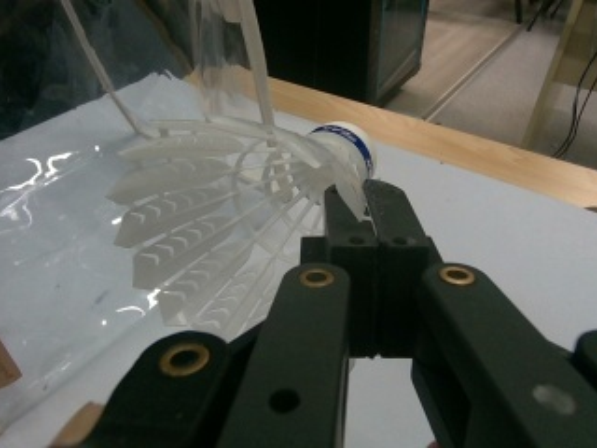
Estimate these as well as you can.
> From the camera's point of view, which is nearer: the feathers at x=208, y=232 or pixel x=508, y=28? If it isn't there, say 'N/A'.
the feathers at x=208, y=232
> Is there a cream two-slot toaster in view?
no
